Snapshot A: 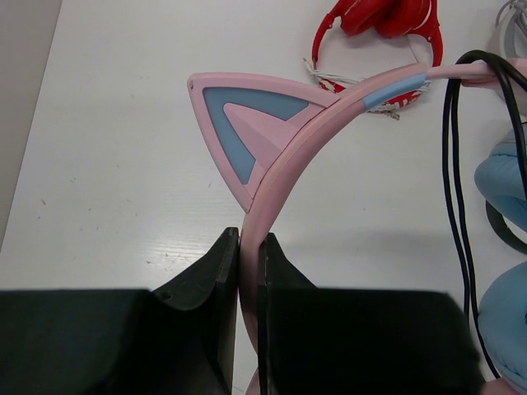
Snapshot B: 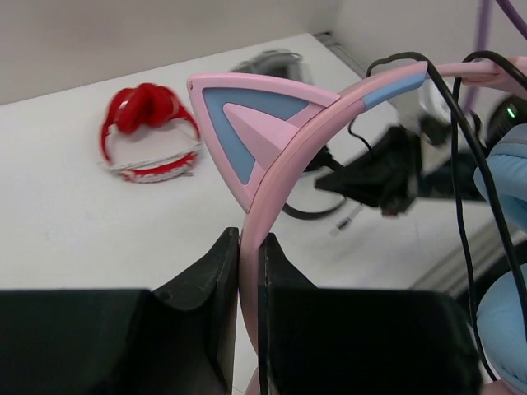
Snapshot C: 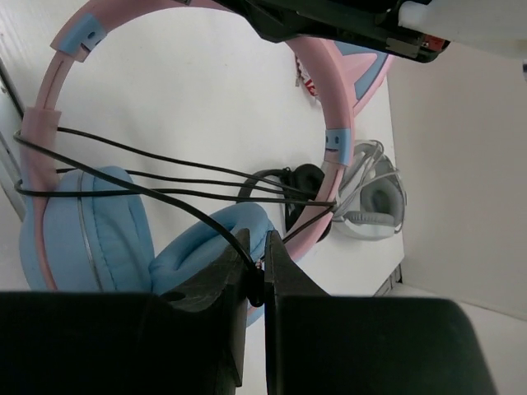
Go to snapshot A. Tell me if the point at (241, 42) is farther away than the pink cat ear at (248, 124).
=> yes
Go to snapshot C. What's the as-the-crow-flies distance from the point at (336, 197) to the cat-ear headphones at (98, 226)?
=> 14.7 centimetres
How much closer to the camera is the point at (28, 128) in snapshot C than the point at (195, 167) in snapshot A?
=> 26.6 centimetres
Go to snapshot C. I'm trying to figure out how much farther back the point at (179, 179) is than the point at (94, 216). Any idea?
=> 21.3 centimetres
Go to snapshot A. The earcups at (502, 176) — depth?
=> 13.2 centimetres
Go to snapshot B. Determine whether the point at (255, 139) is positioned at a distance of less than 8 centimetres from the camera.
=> no
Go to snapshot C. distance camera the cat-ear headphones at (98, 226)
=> 19.5 centimetres
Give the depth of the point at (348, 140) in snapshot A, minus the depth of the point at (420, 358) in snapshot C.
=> 42.7 centimetres
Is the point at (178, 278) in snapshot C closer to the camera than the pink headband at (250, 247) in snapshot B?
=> no
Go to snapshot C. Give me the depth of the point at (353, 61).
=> 19.0 centimetres
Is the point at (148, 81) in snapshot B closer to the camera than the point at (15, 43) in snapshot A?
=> no
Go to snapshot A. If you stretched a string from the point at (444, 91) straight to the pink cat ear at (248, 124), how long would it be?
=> 46.5 centimetres
